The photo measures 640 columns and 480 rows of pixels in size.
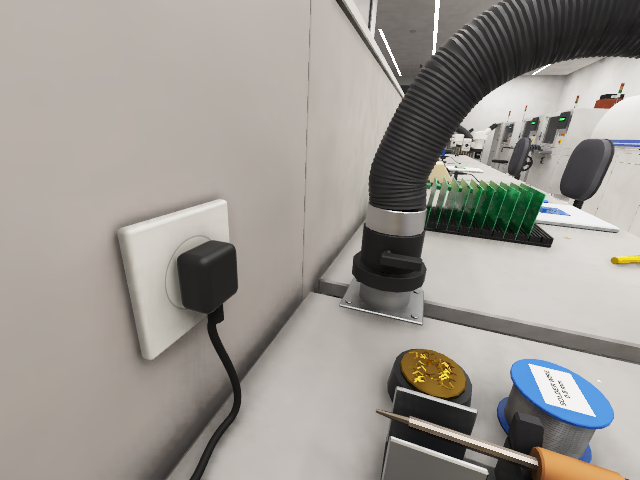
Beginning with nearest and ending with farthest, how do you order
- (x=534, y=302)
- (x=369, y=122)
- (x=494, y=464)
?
(x=494, y=464), (x=534, y=302), (x=369, y=122)

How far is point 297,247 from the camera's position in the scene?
1.309 feet

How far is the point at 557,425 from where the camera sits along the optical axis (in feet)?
0.69

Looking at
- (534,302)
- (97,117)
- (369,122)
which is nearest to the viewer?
(97,117)

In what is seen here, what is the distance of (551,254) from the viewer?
631 millimetres

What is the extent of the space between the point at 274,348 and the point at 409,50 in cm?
1026.4

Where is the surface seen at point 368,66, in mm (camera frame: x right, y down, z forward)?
(104, -372, 629)

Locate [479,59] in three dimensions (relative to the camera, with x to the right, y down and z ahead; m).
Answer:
(0.150, -0.170, 0.276)

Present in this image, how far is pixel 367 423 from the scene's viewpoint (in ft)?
0.79

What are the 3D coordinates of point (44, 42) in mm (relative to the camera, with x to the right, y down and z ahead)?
(-106, -76, 112)

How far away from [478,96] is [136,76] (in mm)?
303

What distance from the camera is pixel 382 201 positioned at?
34.9cm

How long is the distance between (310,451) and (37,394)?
17.2 cm

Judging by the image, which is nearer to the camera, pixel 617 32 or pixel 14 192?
pixel 14 192

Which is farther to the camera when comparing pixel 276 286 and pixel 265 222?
pixel 276 286

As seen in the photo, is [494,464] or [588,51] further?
[588,51]

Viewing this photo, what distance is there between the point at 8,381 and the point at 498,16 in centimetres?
41.5

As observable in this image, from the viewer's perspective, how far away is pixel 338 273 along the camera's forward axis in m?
0.50

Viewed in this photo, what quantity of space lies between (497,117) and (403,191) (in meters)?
13.94

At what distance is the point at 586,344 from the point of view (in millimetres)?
373

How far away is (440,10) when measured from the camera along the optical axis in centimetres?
572.9

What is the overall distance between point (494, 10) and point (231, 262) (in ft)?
1.06

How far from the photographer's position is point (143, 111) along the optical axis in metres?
0.15
